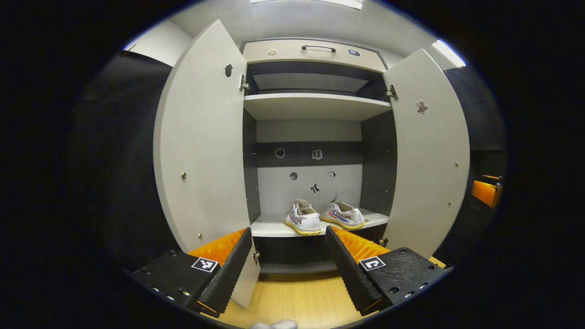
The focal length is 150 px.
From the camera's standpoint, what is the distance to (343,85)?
20.38 inches

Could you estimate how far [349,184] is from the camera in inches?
25.75

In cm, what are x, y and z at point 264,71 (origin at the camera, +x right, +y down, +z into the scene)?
(-9.5, -37.0, 39.9)

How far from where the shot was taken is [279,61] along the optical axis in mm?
335

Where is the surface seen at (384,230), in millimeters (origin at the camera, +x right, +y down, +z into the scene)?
(333, 261, 403)

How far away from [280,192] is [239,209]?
327 mm

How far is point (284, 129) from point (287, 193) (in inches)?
12.45

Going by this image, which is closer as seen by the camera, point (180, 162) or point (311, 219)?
point (180, 162)

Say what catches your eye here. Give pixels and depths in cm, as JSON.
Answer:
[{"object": "lone shoe cabinet", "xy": [315, 107], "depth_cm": 44.5}]

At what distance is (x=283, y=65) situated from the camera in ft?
1.186

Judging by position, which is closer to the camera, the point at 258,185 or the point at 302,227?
the point at 302,227

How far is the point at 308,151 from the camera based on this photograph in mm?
627

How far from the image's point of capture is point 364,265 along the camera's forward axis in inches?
2.43

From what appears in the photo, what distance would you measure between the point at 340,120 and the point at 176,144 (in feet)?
2.126

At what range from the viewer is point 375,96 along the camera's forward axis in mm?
442

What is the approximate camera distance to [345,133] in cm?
62.9

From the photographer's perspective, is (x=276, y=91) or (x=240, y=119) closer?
(x=240, y=119)

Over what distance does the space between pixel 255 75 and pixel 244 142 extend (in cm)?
29.1
